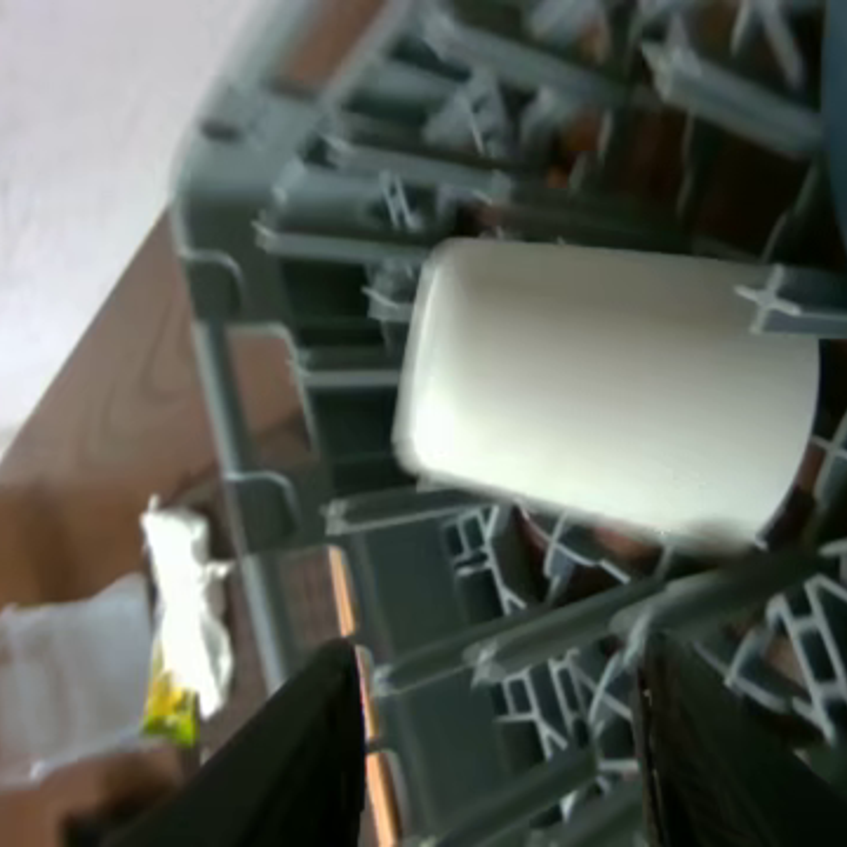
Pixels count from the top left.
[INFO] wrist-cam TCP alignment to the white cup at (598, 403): 2.4 cm right and 0.7 cm up
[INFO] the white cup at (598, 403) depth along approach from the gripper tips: 7.7 cm
